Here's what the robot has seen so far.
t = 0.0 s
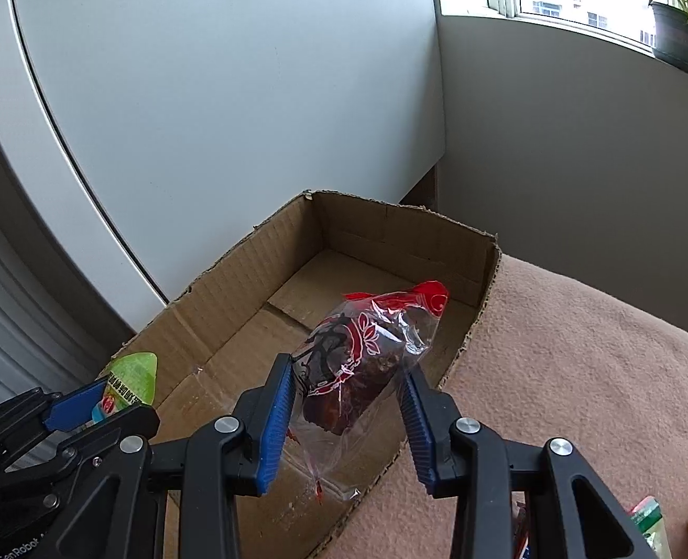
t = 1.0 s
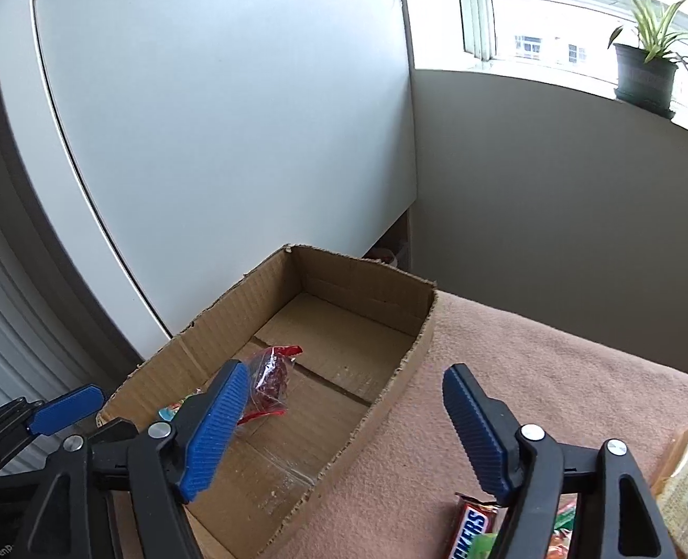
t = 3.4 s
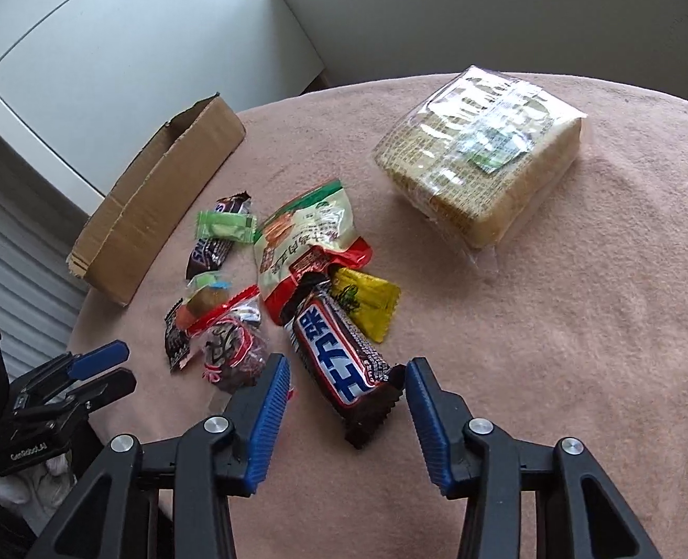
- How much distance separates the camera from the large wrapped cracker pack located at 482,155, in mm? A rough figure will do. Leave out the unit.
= 135
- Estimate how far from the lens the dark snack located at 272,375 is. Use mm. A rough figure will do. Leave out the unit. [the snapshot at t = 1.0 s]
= 237
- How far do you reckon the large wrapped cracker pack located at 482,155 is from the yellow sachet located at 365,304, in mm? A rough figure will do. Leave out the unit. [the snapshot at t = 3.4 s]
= 91
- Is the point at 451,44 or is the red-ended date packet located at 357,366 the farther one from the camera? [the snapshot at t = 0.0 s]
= point at 451,44
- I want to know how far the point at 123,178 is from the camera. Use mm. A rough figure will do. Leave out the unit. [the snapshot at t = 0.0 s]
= 188
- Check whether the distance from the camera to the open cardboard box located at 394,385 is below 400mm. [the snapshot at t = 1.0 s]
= yes
